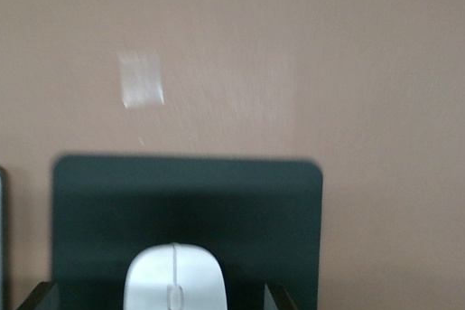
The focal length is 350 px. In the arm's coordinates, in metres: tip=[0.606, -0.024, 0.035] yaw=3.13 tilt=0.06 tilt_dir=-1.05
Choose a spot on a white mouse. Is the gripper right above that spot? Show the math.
White mouse: pixel (174, 308)
Going straight down, the gripper lands at: (167, 269)
Gap right in the image ≈ 0.004 m
Gap up in the image ≈ -0.019 m
Image right, in the arm's axes = (cos(yaw), sin(yaw)) = (cos(3.13), sin(3.13)) = (-1.000, 0.012)
Image up, in the arm's axes = (-sin(yaw), cos(yaw)) = (-0.012, -1.000)
Move = gap right × image right + gap up × image up = 0.004 × (-1.000, 0.012) + (-0.019) × (-0.012, -1.000) = (-0.004, 0.019) m
Target = tip + move = (0.606, -0.024) + (-0.004, 0.019) = (0.602, -0.005) m
Length of the move = √((-0.004)² + 0.019²) = 0.019 m
Lined up (within 0.02 m)? 0.019 < 0.02, so yes
